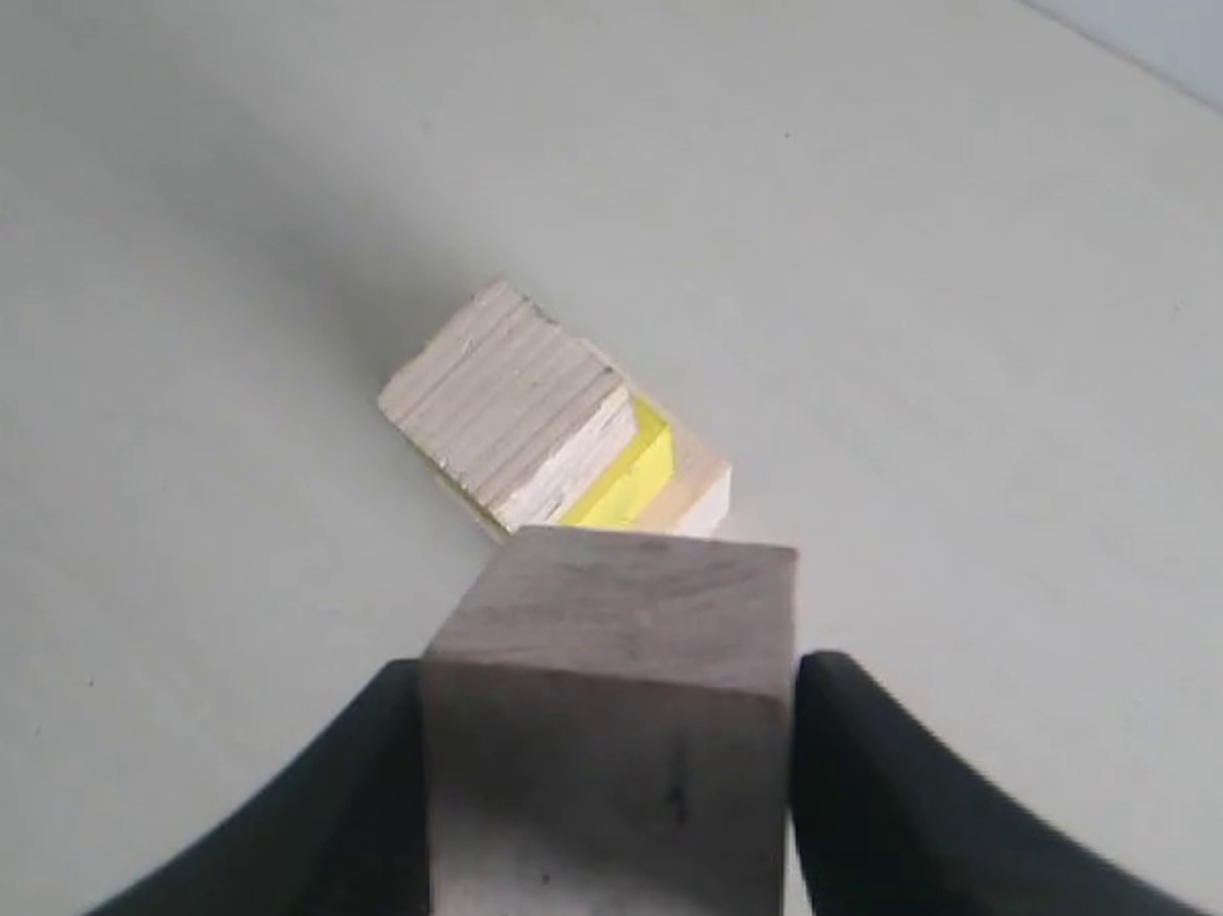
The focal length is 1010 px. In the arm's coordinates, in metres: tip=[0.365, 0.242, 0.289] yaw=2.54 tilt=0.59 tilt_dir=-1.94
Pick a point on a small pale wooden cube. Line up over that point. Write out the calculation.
Small pale wooden cube: at (604, 679)
Where the gripper would land: (617, 734)
Gap right in the image: about 0.001 m
Gap up in the image: about 0.007 m
Image right, in the arm's axes = (cos(yaw), sin(yaw)) = (cos(2.54), sin(2.54)) = (-0.824, 0.566)
Image up, in the arm's axes = (-sin(yaw), cos(yaw)) = (-0.566, -0.824)
Move = gap right * image right + gap up * image up = 0.001 * (-0.824, 0.566) + 0.007 * (-0.566, -0.824) = (-0.005, -0.005) m
Target = tip + move = (0.365, 0.242) + (-0.005, -0.005) = (0.360, 0.237) m
Distance to move = sqrt((-0.005)^2 + (-0.005)^2) = 0.007 m
Already lined up (within 0.02 m)? 0.007 < 0.02, so yes
